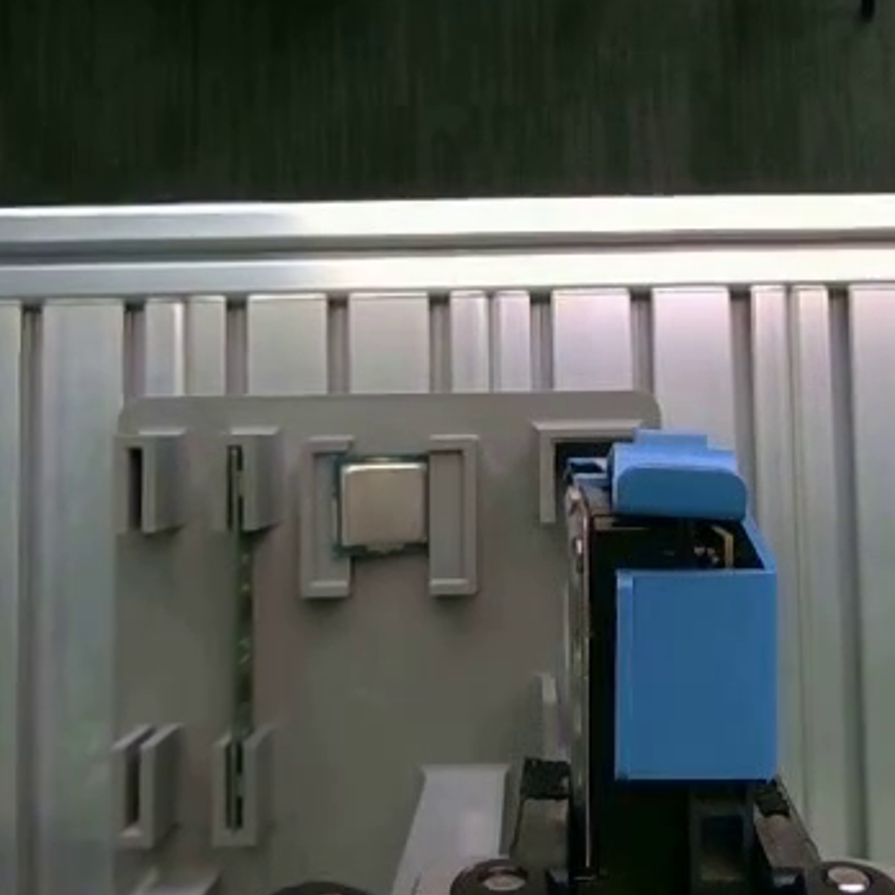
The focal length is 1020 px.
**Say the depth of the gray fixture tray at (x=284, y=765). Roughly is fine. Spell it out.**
Three hundred seventy-six millimetres.

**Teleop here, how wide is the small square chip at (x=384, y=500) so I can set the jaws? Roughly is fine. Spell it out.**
Thirty-one millimetres.

